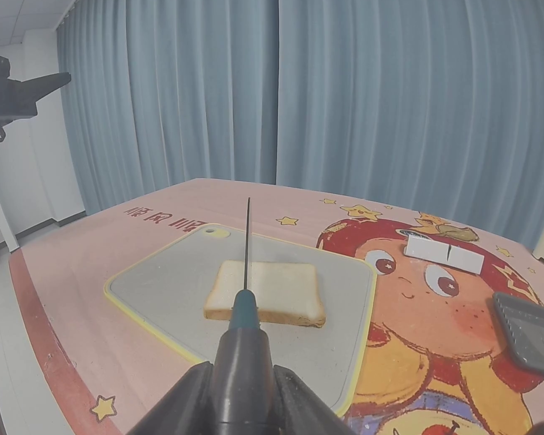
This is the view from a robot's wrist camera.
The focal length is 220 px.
[request] What's the distance from my viewpoint to pixel 244,158?
[reply] ~46.8 in.
[request] Which is further off, pixel 92,186 or pixel 427,257?
[reply] Pixel 92,186.
[request] In this picture, how far from the camera is pixel 141,143?
[reply] ~60.5 in.
[request] Quick one: depth of pixel 423,243?
[reply] ~10.5 in.
[request] Tell me if pixel 399,309 is farther away than pixel 75,159. (yes/no)
[reply] No.
